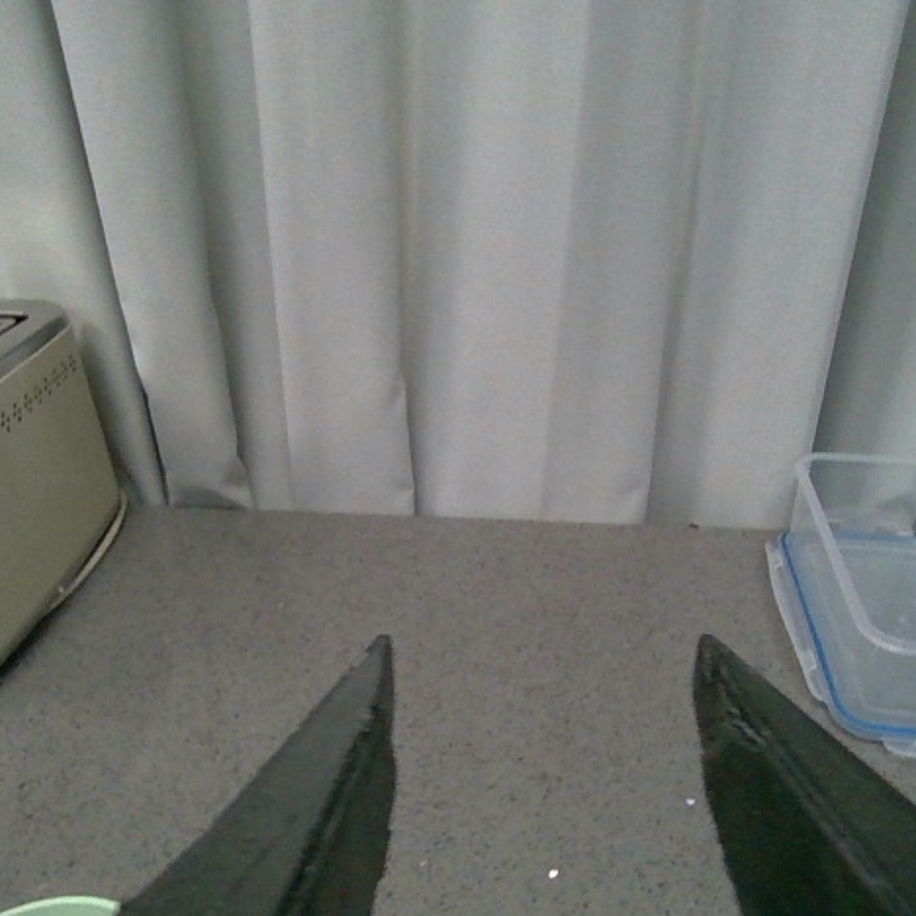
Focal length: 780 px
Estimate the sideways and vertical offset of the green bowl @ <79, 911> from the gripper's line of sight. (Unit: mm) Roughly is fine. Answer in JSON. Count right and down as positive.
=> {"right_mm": -145, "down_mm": 200}
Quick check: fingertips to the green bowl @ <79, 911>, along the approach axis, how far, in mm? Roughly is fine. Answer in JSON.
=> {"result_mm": 85}
